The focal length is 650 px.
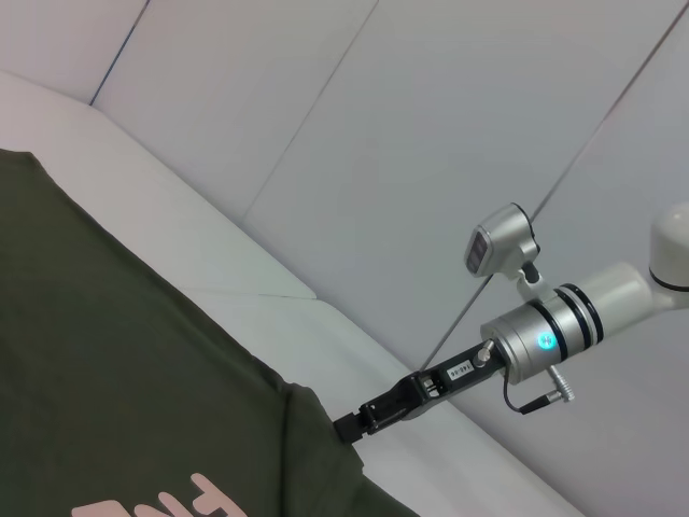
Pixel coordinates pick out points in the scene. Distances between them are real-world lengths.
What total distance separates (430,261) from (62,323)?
550mm

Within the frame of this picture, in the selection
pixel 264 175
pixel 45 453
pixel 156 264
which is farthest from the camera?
pixel 264 175

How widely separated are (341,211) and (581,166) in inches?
13.24

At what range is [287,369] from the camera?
0.648m

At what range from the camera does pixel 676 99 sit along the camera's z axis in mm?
789

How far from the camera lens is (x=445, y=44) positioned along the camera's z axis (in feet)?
3.003

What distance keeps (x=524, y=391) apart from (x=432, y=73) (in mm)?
450

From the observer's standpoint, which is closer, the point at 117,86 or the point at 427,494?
the point at 427,494

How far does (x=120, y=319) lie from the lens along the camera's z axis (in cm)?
52.1

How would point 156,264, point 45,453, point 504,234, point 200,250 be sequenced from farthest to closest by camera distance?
point 200,250
point 156,264
point 504,234
point 45,453

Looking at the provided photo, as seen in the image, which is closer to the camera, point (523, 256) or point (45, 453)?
point (45, 453)

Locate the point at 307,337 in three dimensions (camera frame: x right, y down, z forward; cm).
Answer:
(-3.5, 8.8, 77.0)

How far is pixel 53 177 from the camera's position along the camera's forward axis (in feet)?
2.425

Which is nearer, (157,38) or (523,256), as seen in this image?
(523,256)

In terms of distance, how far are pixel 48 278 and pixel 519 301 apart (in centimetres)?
57.2

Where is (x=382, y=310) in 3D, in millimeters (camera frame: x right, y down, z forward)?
(65, 69, 936)

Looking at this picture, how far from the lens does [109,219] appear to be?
72.5 centimetres

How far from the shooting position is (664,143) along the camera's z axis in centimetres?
79.2

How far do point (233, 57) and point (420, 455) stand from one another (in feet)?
2.336

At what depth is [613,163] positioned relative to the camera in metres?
0.815

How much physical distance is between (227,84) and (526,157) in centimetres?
49.9

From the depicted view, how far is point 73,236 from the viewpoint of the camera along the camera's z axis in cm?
61.1

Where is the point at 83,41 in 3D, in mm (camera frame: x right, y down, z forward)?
(-415, -362, 1083)
